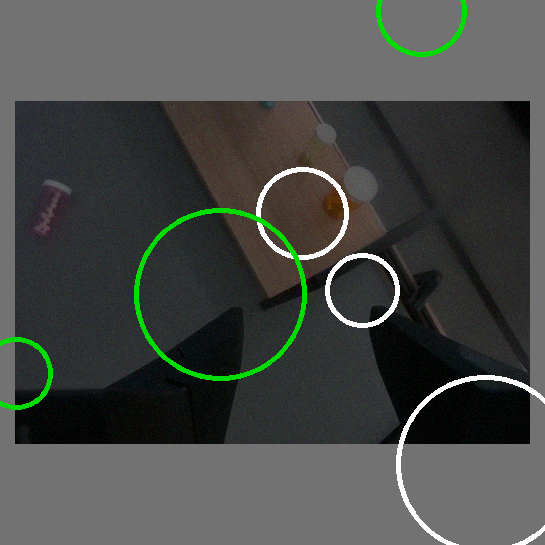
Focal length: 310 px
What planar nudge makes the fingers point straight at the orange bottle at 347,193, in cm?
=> right: 6.1; up: 1.3
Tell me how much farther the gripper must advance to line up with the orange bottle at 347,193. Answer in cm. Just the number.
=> 27.4
